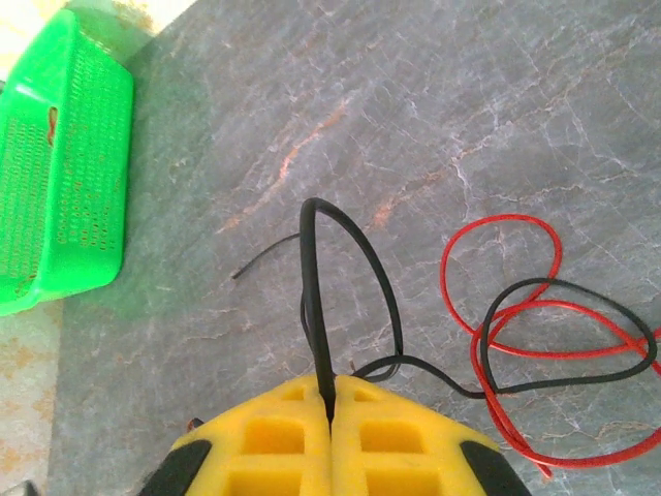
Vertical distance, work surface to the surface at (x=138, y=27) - 0.8 inches
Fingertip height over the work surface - 6.6 inches
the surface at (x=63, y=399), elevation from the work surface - 0.0 inches
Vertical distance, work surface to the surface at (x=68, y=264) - 2.8 inches
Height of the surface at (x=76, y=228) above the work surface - 2.7 inches
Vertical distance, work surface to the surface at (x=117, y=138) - 1.0 inches
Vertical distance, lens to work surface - 9.8 inches
